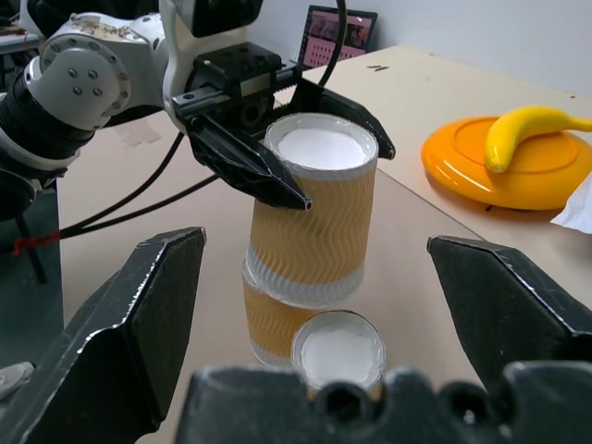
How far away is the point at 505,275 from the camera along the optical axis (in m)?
0.07

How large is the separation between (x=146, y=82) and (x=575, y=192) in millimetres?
387

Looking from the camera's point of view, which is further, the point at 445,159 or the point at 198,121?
the point at 445,159

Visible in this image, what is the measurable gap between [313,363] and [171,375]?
132mm

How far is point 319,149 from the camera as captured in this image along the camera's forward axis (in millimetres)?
178

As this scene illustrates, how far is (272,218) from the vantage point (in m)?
0.18

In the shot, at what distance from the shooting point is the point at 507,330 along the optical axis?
0.228 feet

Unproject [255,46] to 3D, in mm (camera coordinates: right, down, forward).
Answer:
(-20, -96, 203)

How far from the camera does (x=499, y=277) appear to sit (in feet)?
0.24

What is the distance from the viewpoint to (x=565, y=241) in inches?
13.80

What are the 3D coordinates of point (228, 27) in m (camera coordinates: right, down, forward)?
(-0.031, -0.095, 0.182)

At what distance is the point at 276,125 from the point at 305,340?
116 millimetres

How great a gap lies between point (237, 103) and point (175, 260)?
0.13 m

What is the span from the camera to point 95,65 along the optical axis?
22.6 cm

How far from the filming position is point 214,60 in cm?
18.8

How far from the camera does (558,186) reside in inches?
14.16

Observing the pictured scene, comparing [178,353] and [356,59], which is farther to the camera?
[356,59]

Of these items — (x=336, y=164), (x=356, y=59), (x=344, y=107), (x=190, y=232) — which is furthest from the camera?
(x=356, y=59)

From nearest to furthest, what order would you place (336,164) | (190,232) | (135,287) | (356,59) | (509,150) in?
1. (135,287)
2. (190,232)
3. (336,164)
4. (509,150)
5. (356,59)

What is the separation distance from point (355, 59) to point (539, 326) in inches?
34.80

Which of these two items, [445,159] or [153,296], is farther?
[445,159]

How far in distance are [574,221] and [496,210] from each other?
0.270 feet

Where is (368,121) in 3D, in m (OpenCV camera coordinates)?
(0.041, -0.052, 0.196)
